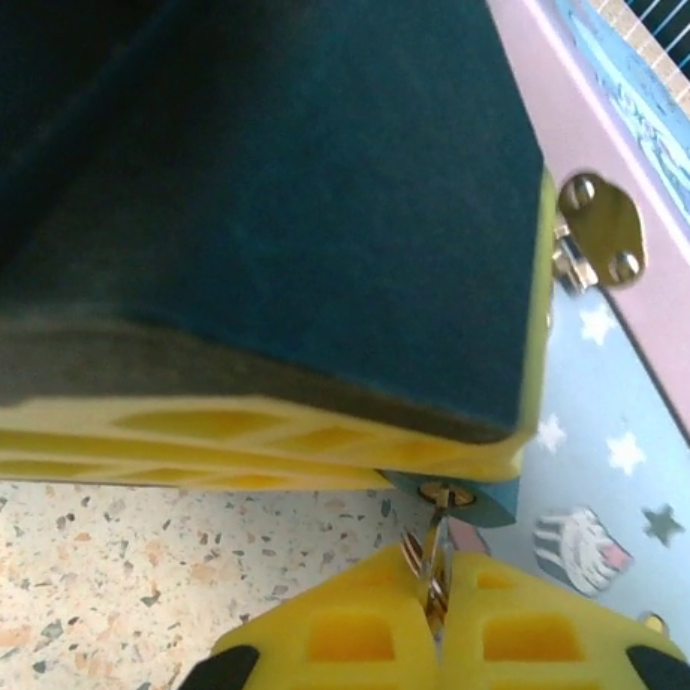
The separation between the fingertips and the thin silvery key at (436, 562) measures 11 millimeters.
